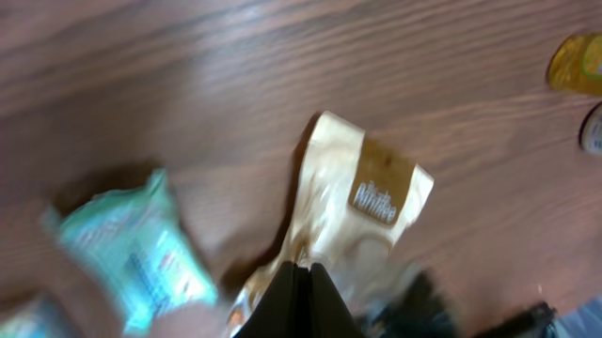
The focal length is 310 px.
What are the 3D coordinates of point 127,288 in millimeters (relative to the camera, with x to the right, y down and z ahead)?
(-126, 86, 219)

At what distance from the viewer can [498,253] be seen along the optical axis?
1.347ft

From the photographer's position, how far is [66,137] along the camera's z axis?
0.652 feet

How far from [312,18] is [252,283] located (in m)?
0.227

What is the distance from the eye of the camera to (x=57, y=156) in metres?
0.201

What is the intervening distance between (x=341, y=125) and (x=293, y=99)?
0.049m

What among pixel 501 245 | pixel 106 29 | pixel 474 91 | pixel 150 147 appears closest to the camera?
pixel 106 29

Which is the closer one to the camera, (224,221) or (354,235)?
(224,221)

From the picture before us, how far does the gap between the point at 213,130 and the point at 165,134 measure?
1.32 inches

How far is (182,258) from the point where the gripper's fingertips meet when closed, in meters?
0.162

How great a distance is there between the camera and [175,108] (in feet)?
0.705

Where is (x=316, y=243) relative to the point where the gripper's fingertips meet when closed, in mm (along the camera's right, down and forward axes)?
(14, 36, 195)

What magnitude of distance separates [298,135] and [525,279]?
443 mm

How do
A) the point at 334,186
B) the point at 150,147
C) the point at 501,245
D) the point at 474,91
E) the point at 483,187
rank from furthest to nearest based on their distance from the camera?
1. the point at 501,245
2. the point at 483,187
3. the point at 474,91
4. the point at 334,186
5. the point at 150,147

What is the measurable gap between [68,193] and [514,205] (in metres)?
0.469

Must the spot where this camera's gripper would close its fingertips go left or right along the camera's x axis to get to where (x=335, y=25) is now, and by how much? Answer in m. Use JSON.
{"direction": "right", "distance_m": 0.026}

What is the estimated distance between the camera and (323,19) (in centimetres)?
22.7

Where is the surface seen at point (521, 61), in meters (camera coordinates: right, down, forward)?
(0.223, -0.110, 0.307)

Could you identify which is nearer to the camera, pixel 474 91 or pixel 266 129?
pixel 266 129

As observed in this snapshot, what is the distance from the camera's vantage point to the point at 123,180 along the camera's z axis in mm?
220

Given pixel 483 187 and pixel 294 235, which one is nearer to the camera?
pixel 294 235

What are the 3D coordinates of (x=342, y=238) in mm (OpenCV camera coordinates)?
(39, 66, 297)

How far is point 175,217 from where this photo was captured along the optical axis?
9.12 inches

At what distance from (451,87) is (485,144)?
0.289ft

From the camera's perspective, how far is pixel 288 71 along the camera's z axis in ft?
0.762

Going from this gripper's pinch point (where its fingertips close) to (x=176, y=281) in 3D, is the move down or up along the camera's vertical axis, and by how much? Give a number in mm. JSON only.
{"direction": "down", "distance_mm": 50}

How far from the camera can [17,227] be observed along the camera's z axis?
207 millimetres
